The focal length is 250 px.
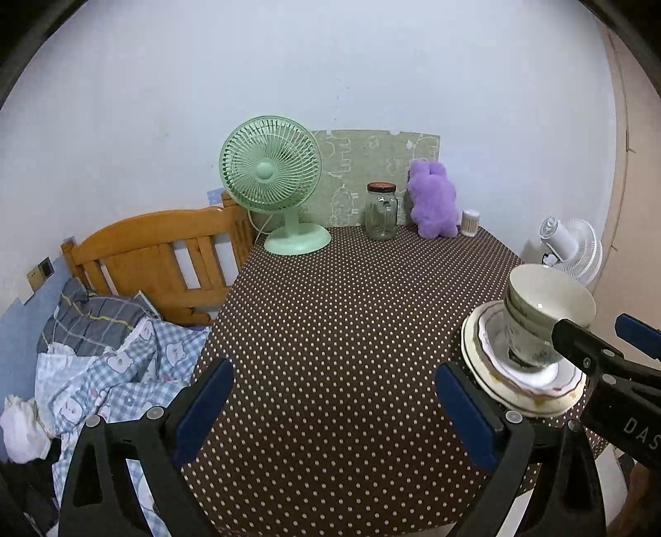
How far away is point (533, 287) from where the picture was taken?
25.6 centimetres

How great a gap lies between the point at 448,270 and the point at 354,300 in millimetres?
225

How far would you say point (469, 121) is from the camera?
55.1 centimetres

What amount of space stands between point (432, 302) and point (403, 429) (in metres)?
0.238

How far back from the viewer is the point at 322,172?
0.641 metres

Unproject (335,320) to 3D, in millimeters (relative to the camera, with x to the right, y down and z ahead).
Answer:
(4, 50, 391)

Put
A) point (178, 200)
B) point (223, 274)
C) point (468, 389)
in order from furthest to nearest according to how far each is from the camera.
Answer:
point (223, 274) > point (178, 200) > point (468, 389)

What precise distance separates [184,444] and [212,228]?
0.719 metres

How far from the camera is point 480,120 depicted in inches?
21.50

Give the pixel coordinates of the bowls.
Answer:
(541, 310)

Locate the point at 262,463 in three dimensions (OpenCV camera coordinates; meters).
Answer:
(-0.072, 0.180, 0.208)

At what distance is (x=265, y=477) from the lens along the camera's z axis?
19.4 centimetres

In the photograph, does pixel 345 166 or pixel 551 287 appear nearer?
pixel 551 287

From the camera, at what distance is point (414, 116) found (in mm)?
555

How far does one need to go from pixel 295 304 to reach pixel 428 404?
0.872ft

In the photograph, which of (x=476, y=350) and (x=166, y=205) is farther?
(x=166, y=205)

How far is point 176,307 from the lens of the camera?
0.827 m

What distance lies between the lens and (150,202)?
2.069ft
